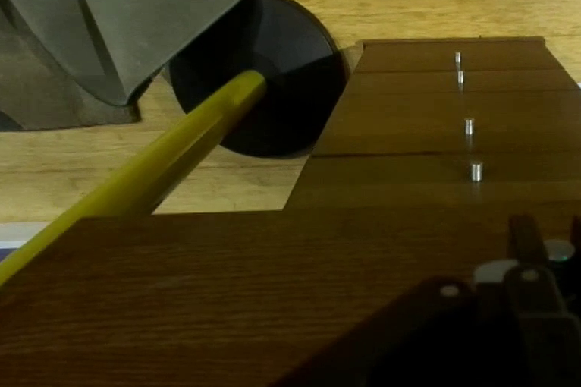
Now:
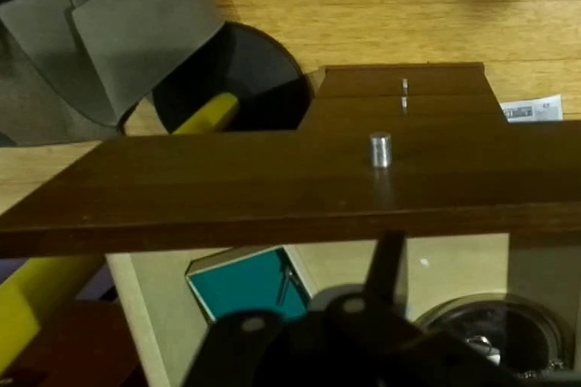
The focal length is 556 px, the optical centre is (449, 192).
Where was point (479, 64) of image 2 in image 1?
[540, 39]
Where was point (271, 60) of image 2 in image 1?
[302, 33]
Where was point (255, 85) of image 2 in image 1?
[284, 61]
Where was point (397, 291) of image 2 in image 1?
on the gripper
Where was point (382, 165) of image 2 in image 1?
moved
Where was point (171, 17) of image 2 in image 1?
out of view
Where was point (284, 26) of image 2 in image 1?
out of view
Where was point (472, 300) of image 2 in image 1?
out of view
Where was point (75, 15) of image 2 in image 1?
out of view
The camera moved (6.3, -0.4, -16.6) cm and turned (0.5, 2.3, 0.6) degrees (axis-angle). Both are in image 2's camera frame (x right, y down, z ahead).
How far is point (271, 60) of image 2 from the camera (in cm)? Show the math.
In image 1: (302, 33)
Lens distortion: small
Corrected for the turn = (302, 33) rotated by (-0.5, -2.3, -0.6) degrees = (277, 38)
Parallax in y = 38 - 60 = -22 px
Pixels from centre = 38 - 192 = -154 px
Depth = (focal length * move down - pixels from centre * move ahead) / parallax = (556 * (-0.4) - (-154) * (-16.6)) / (-22) = (-222.4 - 2556.4) / (-22) = -2778.8 / (-22) = 126.3 cm
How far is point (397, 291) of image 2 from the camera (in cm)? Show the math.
In image 1: it moves with the camera, so can't triangulate
Estimated depth ≈ 13.4 cm
